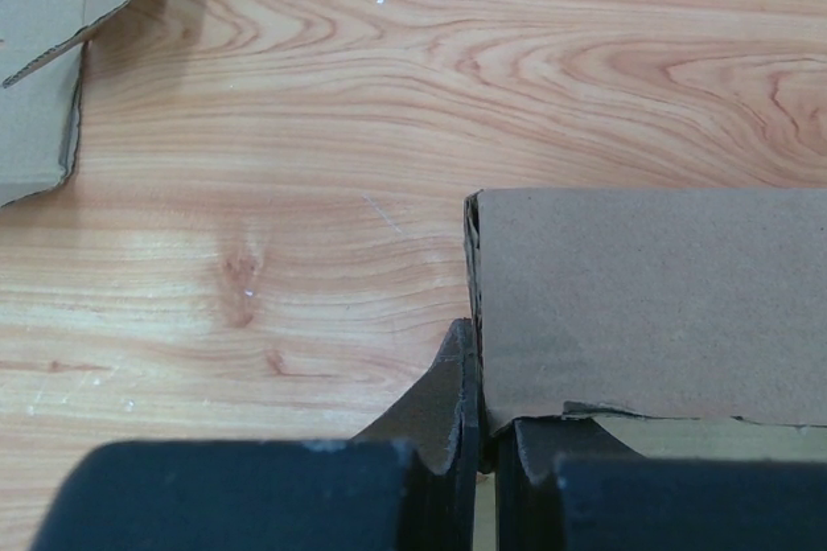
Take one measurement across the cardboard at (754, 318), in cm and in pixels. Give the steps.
Real size ≈ 4.3 cm
Edge pixels: (754, 190), (755, 421)
Apparent size = √((755 - 754)² + (421 - 190)²) = 231 px
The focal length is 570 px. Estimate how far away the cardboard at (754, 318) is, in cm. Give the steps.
Distance = focal length × real size / apparent size = 570 × 4.3 / 231 = 10.6 cm
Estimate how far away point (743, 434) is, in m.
0.18
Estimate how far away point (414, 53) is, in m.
0.21
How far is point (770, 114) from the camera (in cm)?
20.8
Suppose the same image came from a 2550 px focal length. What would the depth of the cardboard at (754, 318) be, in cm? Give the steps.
Distance = focal length × real size / apparent size = 2550 × 4.3 / 231 = 47.5 cm
